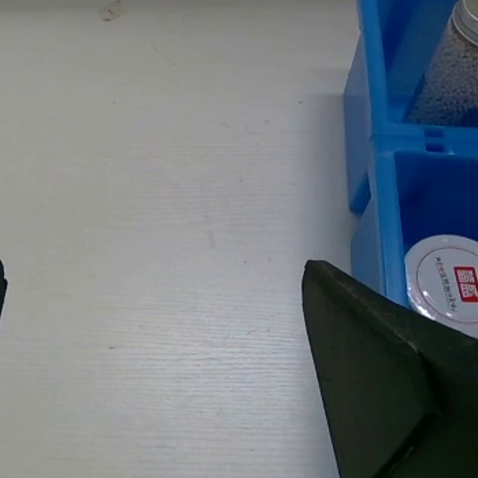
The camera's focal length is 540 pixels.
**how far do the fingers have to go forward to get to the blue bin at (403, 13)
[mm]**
298 mm

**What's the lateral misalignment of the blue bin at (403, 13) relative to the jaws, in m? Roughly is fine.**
right 0.18 m

